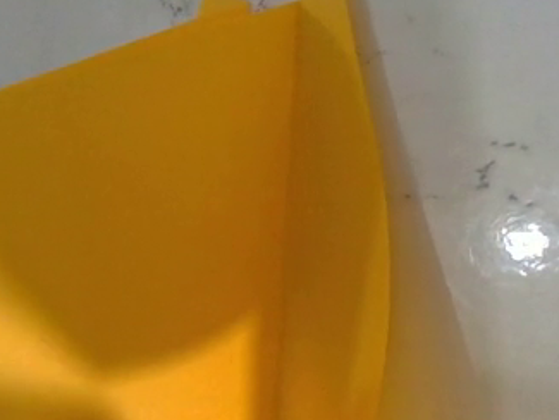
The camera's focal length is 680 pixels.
The camera is separated from the surface at (69, 97) by 0.091 m.
Of the surface at (503, 86) and the surface at (246, 172), the camera is closer to the surface at (503, 86).
The surface at (391, 238) is at a depth of 0.093 m.
The distance from the camera to the surface at (16, 396) is 0.090 m.
The picture puts the surface at (542, 11) at a depth of 0.076 m.
